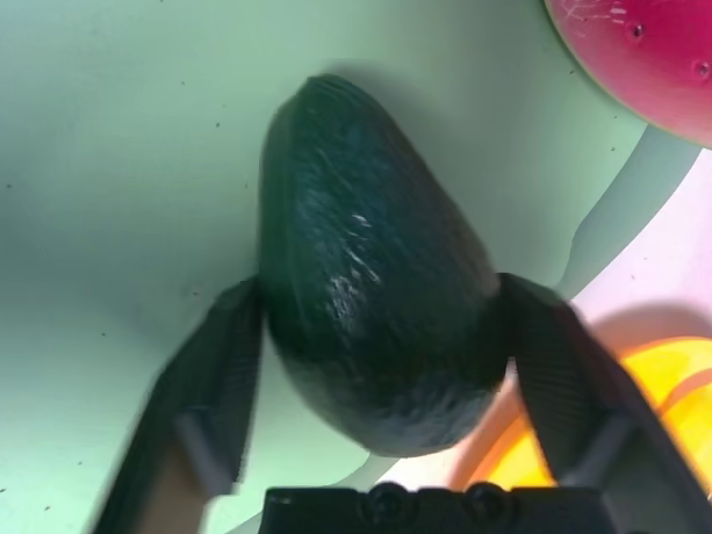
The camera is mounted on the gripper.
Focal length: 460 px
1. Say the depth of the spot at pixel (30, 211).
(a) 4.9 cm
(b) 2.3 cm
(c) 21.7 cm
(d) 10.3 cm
d
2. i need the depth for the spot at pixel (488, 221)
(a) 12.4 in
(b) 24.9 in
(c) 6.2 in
c
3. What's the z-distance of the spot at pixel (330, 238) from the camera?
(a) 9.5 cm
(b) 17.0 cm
a
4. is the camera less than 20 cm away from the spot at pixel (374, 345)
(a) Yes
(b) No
a
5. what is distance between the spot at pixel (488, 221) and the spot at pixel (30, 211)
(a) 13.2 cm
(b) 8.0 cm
a
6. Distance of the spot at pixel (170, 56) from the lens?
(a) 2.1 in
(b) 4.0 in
b
